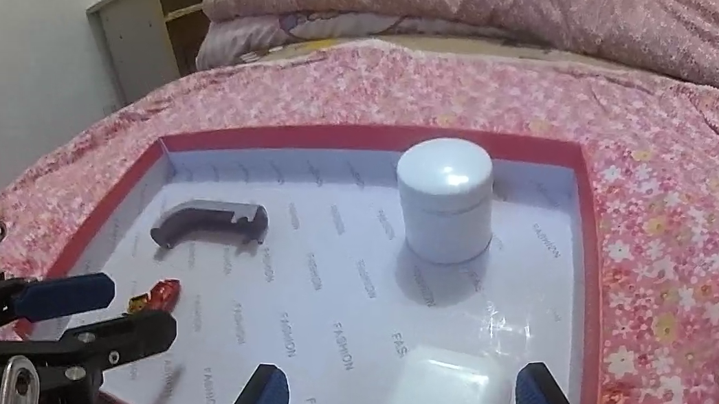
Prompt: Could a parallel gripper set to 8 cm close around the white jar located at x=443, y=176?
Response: Yes

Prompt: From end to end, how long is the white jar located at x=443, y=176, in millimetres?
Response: 56 mm

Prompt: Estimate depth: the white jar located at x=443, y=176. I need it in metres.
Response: 0.168 m

